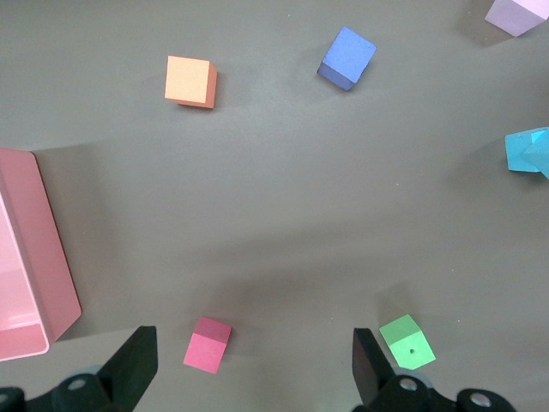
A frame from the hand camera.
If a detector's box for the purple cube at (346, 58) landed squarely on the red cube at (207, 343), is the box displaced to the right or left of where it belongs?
Left.
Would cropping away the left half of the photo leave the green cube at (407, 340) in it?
Yes.
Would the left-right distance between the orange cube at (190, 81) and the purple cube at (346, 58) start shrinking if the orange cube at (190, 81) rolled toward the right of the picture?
Yes.
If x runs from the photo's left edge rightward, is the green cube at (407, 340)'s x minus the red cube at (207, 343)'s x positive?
Yes.
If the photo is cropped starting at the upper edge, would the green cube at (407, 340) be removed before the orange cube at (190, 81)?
No.
